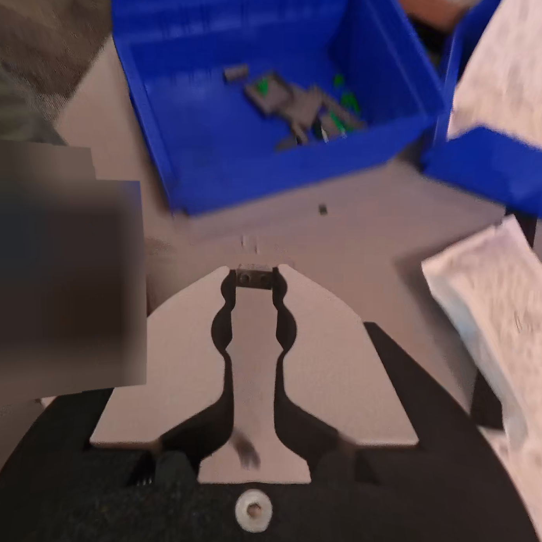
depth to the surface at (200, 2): 13.7in
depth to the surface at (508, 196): 16.8in
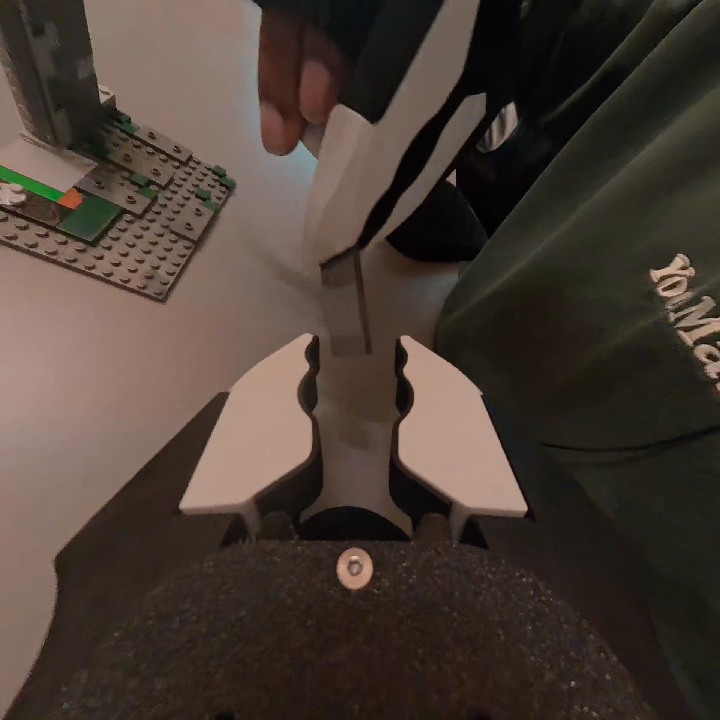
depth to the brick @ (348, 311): 5.0in
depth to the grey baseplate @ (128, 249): 6.8in
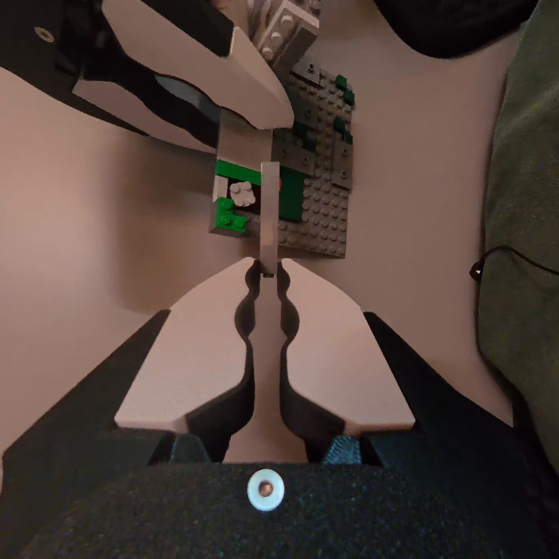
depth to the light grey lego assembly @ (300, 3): 5.1in
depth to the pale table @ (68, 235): 7.4in
